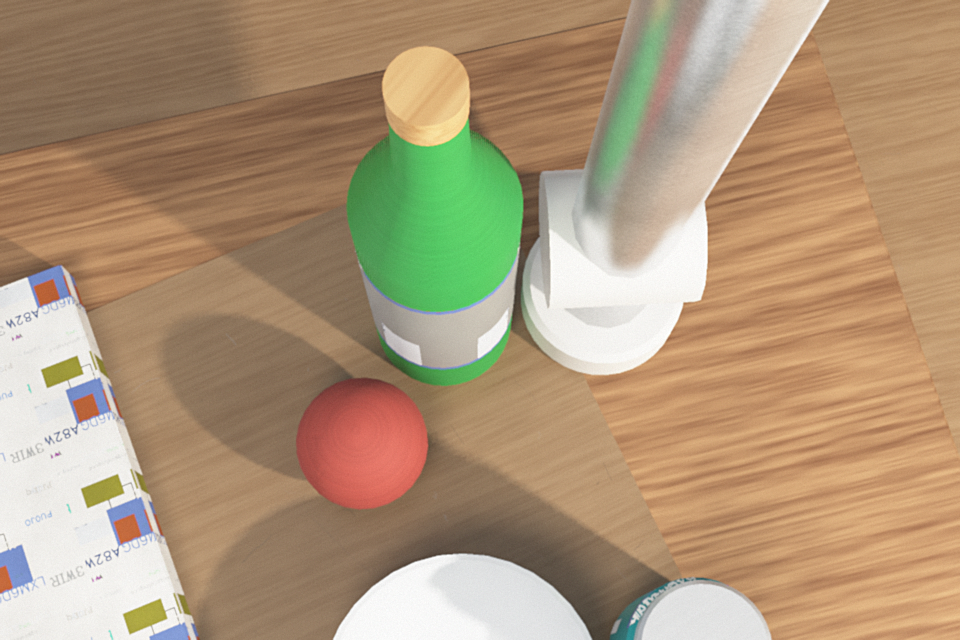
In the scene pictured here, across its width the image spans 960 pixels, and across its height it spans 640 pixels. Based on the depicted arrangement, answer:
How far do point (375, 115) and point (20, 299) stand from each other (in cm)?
22.7

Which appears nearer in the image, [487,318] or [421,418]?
[487,318]

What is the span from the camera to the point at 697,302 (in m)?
0.745

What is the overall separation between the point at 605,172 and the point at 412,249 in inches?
3.48

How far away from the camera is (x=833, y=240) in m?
0.756

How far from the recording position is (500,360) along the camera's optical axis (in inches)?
28.92

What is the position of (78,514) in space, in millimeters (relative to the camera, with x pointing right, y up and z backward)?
(-211, -102, -685)

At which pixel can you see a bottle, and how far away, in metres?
(436,226), 0.521 metres

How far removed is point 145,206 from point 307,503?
199 mm

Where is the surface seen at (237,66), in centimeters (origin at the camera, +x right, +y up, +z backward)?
(-28.6, 29.8, -153.9)

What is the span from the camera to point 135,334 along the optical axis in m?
0.737

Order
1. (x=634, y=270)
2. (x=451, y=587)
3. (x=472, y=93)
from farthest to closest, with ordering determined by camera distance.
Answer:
(x=472, y=93) > (x=451, y=587) > (x=634, y=270)

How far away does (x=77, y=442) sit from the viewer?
696 mm

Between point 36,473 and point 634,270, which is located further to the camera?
point 36,473

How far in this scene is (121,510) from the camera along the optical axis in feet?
2.251

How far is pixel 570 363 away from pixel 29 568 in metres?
0.305

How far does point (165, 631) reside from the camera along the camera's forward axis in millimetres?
670

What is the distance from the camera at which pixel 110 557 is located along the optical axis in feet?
2.229
